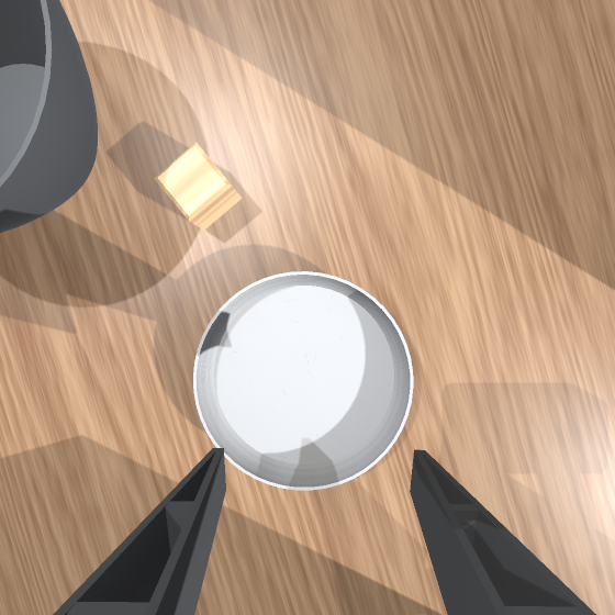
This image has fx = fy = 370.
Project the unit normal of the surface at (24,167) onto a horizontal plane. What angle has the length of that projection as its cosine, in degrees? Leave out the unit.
7
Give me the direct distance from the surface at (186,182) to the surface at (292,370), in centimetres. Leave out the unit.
8.3
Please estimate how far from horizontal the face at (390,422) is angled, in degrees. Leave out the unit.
68
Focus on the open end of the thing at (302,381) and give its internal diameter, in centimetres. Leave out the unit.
8.2
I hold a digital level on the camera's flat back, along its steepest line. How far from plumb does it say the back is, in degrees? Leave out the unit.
87
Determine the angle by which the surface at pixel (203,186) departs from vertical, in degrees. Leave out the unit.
90
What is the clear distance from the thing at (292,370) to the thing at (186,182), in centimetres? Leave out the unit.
3.1
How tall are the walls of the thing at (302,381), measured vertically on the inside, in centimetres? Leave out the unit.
1.1
